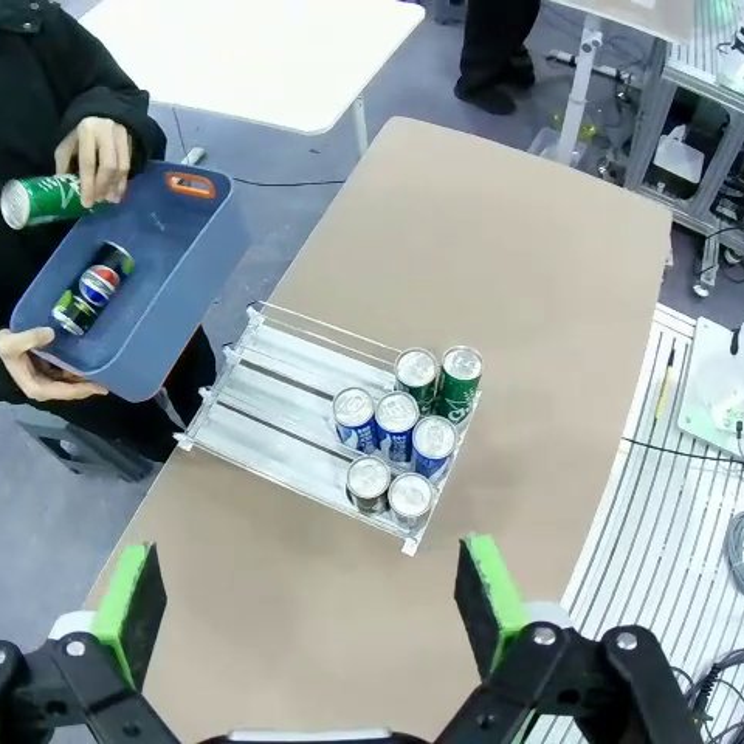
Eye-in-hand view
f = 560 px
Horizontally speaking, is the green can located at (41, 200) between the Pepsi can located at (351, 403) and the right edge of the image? No
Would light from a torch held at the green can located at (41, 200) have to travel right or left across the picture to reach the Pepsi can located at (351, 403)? Right
